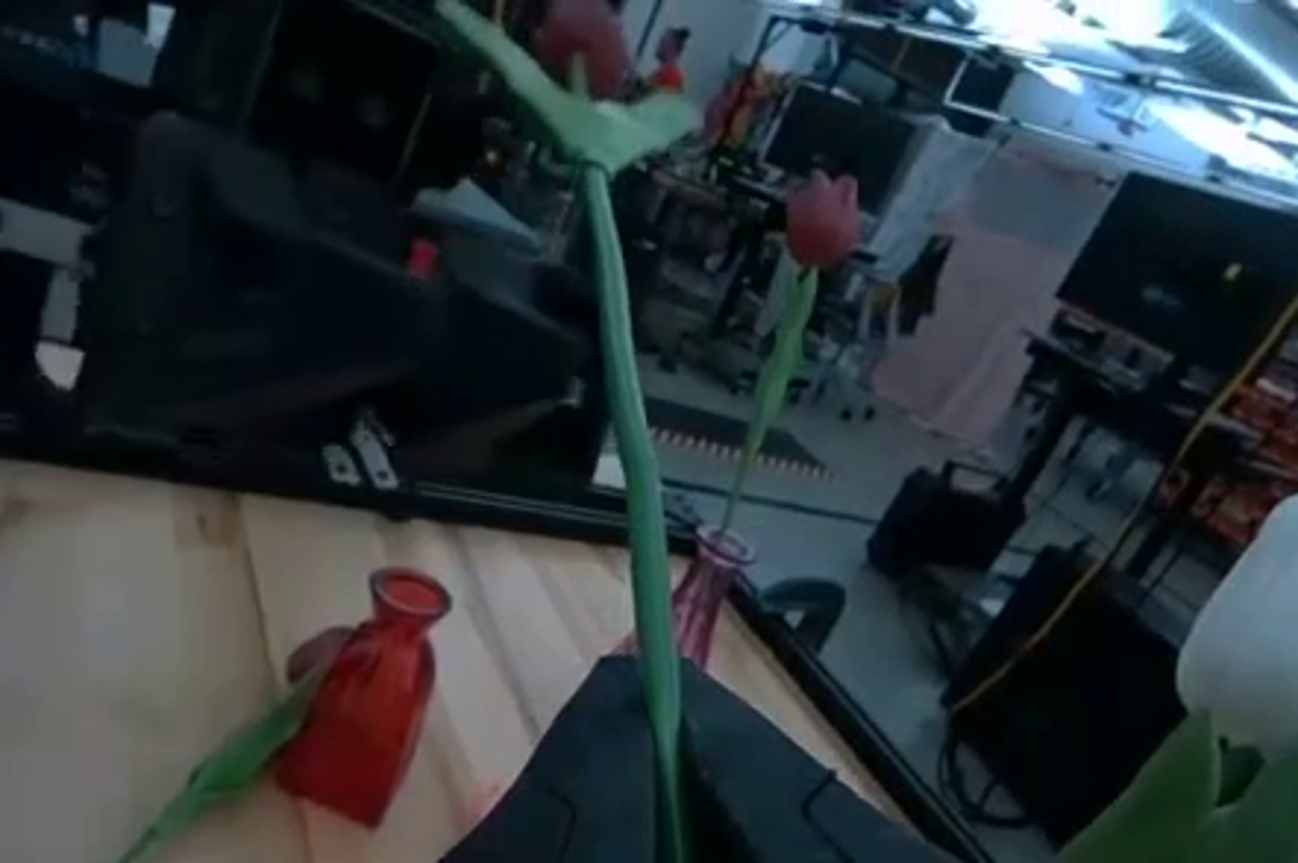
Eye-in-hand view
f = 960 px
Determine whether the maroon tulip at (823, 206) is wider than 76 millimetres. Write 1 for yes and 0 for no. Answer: 0
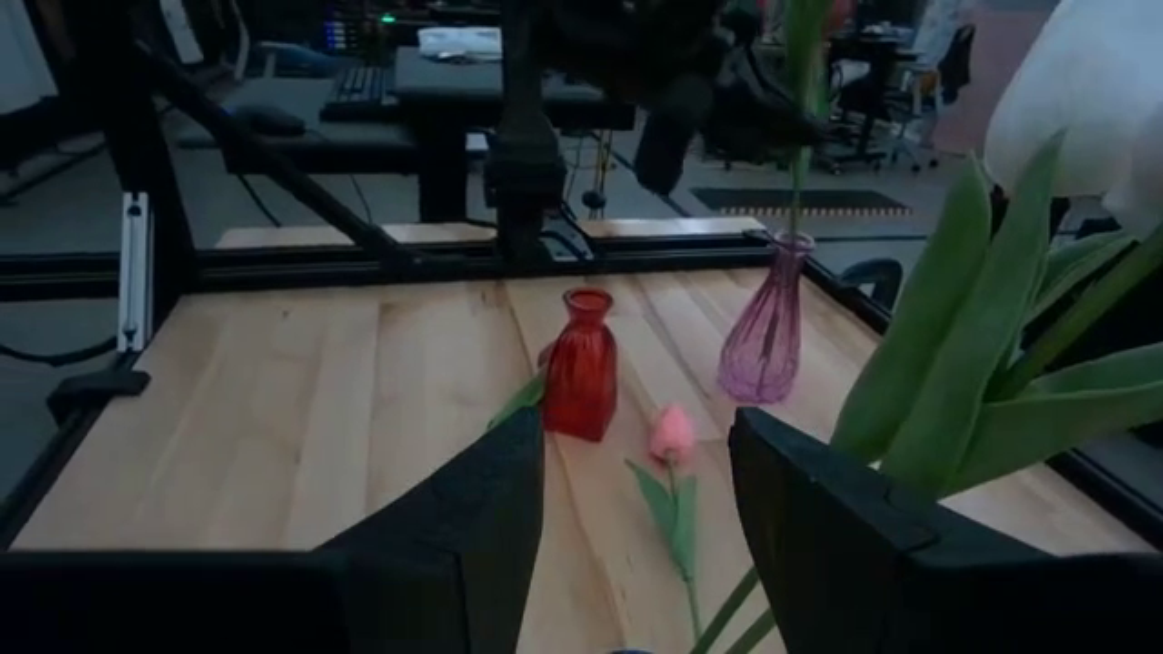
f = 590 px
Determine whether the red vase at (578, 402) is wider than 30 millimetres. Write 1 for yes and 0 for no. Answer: 1
